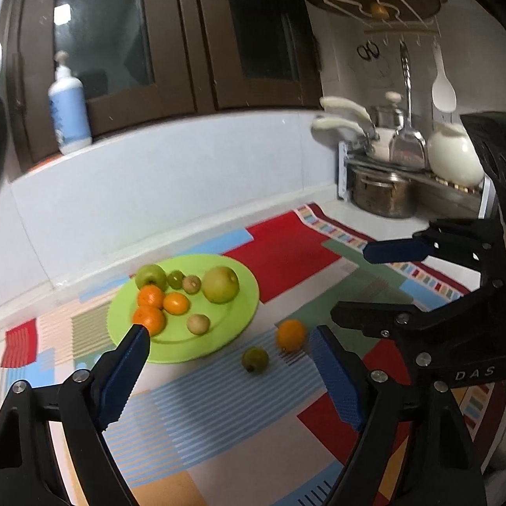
On a mirror-reversed display of this view, which side of the small green fruit seen at <255, 359> would the green apple show up on, right or left? -> Right.
Which edge of the photo, right or left, is the green apple farther from? -> Right.
Suppose a lens blur is added that grows stronger with distance from the camera. Which of the small green fruit seen at <255, 359> or the green apple would be less blurred? -> The small green fruit.
Compared with the small green fruit seen at <255, 359>, is the pear the object that calls for a wider grip from the robot hand? -> Yes.
Suppose the small green fruit seen at <255, 359> were placed in the green apple's spot. Would it appear larger in the camera image than it does now? -> No.
